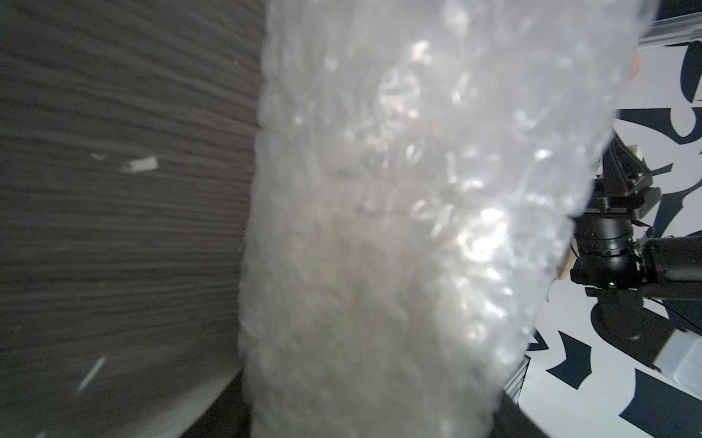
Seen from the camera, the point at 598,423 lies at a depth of 50.5 cm.
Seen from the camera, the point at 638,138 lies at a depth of 51.4 cm.
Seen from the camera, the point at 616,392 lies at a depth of 49.6 cm.
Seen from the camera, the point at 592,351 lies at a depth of 52.8 cm.
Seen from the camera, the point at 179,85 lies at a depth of 6.2 cm.
